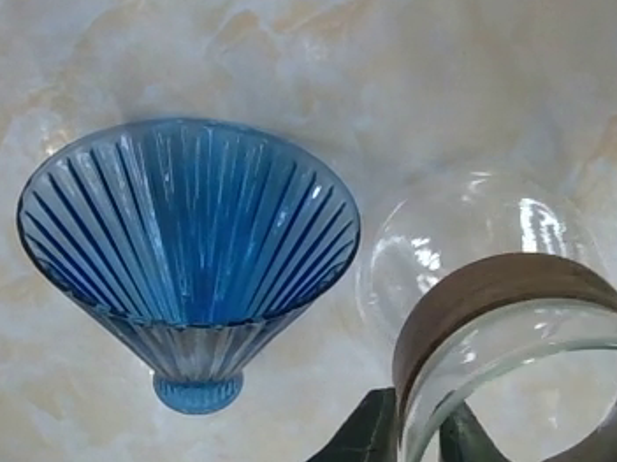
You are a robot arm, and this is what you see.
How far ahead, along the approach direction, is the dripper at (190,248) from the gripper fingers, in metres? Roughly 0.09 metres ahead of the tips.
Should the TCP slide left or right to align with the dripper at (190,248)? For the dripper at (190,248), it's left.
